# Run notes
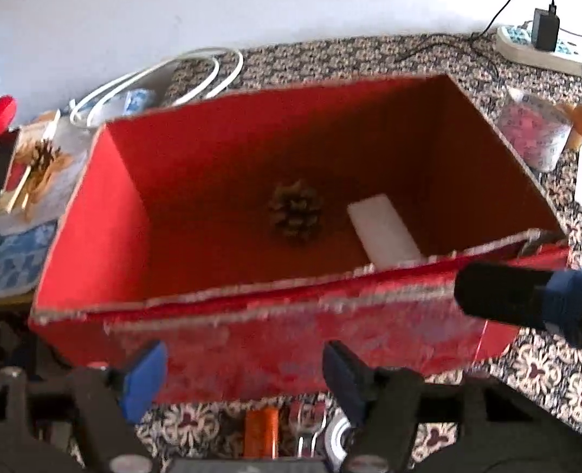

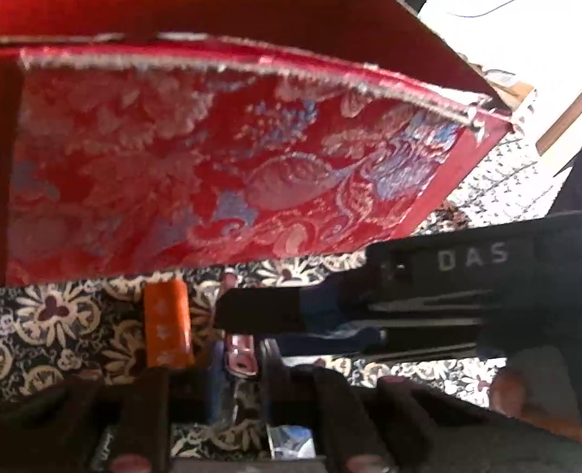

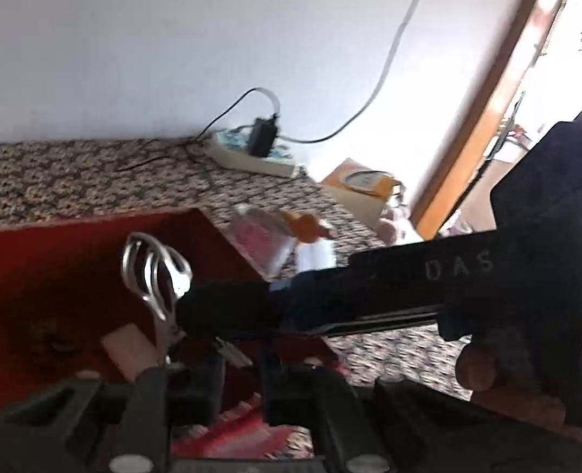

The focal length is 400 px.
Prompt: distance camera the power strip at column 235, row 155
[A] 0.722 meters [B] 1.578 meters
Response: [A] 0.722 meters

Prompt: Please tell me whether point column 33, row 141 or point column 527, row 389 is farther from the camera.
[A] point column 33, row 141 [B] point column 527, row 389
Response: [A] point column 33, row 141

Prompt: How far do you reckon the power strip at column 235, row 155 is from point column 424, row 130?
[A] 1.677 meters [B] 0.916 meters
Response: [B] 0.916 meters

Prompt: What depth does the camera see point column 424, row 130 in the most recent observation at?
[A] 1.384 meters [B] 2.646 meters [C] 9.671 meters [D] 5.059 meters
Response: [A] 1.384 meters

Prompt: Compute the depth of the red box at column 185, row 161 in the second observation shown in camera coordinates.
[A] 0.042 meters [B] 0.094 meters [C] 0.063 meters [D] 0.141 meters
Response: [D] 0.141 meters

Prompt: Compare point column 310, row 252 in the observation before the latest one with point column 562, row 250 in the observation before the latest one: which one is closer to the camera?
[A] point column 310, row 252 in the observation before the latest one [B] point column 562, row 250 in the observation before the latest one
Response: [B] point column 562, row 250 in the observation before the latest one

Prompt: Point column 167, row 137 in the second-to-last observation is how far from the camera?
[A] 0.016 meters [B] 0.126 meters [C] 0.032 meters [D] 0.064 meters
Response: [B] 0.126 meters

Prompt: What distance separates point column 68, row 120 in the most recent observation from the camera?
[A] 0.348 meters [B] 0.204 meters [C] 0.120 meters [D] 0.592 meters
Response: [D] 0.592 meters

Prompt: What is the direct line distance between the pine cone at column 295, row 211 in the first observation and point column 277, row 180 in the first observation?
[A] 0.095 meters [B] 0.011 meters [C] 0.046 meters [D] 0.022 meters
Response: [C] 0.046 meters

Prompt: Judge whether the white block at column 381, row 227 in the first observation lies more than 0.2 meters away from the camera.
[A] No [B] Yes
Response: [B] Yes

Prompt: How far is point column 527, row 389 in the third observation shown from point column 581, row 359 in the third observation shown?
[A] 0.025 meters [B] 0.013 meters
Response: [A] 0.025 meters

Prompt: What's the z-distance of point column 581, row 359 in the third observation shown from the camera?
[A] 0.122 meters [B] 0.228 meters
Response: [A] 0.122 meters

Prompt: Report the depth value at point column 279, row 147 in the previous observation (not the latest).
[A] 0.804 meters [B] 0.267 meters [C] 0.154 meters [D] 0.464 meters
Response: [C] 0.154 meters

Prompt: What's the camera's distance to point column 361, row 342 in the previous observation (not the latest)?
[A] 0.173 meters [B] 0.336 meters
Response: [A] 0.173 meters

